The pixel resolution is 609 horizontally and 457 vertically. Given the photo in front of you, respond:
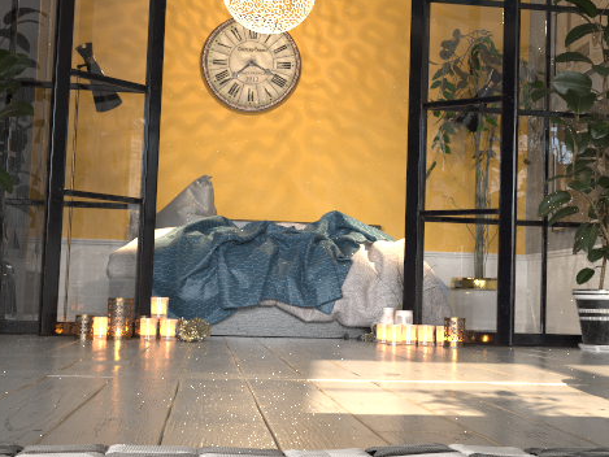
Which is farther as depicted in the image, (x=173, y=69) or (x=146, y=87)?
(x=173, y=69)

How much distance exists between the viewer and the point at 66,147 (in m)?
5.32

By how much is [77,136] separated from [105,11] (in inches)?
24.9

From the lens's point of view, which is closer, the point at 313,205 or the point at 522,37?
the point at 522,37

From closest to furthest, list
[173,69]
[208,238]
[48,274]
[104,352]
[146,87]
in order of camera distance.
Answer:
[104,352], [48,274], [146,87], [208,238], [173,69]

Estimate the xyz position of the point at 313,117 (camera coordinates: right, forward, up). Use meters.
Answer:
(0.07, 8.52, 0.82)

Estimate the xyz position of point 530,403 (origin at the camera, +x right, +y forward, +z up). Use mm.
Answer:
(467, 2355, -361)

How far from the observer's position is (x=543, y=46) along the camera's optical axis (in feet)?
19.6

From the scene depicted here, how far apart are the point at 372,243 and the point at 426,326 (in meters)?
1.34

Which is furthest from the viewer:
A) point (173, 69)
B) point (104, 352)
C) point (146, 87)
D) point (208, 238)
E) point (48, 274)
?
point (173, 69)

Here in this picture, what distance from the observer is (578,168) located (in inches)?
215

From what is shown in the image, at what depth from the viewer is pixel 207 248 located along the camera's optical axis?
6.27 meters

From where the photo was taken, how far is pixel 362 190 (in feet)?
28.0

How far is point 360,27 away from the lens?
859 centimetres

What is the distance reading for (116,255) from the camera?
5.55 meters

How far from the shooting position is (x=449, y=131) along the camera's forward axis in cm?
573

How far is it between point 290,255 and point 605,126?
6.31ft

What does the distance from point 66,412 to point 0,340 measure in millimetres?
3031

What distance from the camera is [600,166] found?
5.95 m

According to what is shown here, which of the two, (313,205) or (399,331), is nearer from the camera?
(399,331)

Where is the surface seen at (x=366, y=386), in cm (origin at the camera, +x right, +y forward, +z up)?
(15, 274, -38)

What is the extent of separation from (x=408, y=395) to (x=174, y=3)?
21.1 feet

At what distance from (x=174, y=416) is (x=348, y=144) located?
21.9 ft
